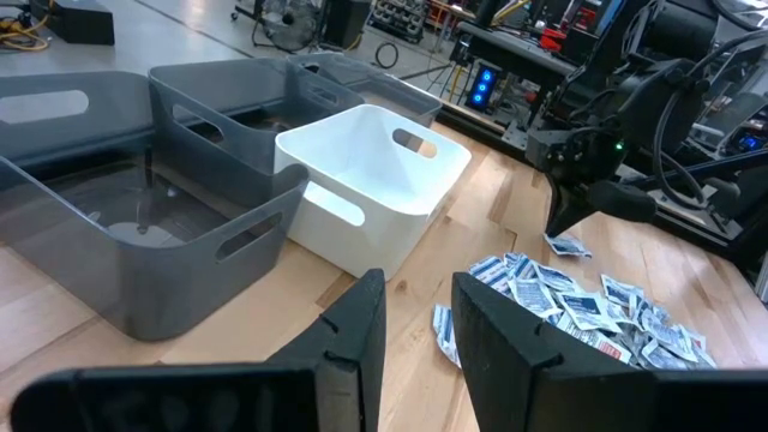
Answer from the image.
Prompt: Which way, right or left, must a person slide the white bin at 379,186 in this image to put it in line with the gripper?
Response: right

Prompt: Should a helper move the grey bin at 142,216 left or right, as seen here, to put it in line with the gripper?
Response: right

